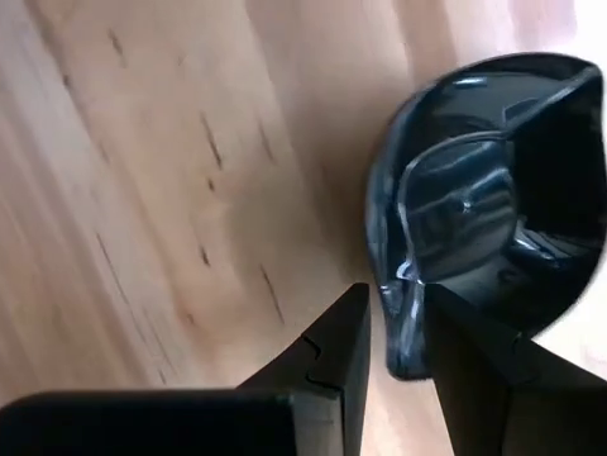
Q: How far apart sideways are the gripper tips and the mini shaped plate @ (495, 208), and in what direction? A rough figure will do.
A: 32mm right.
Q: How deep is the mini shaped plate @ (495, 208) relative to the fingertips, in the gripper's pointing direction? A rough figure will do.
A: Roughly 30mm.
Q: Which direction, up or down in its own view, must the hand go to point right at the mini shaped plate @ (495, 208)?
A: Up.
